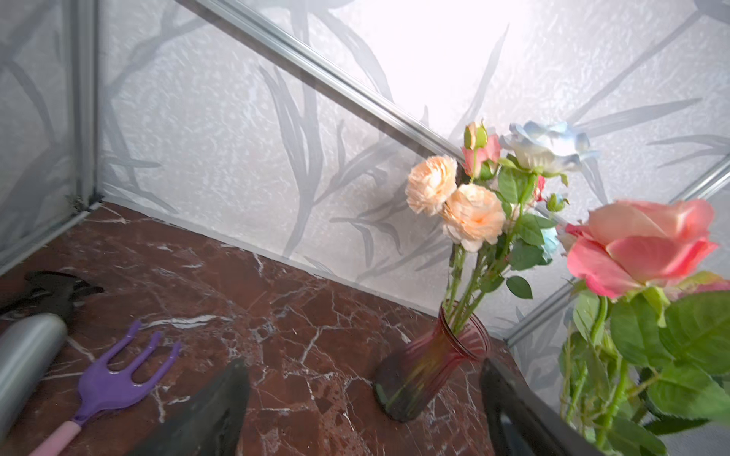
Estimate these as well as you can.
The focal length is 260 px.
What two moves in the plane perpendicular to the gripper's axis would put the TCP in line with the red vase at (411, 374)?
right by 3.2 inches and down by 12.3 inches
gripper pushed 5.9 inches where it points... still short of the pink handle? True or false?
false
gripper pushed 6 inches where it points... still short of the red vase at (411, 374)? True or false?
true
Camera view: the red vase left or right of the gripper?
right
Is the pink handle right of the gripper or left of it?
left
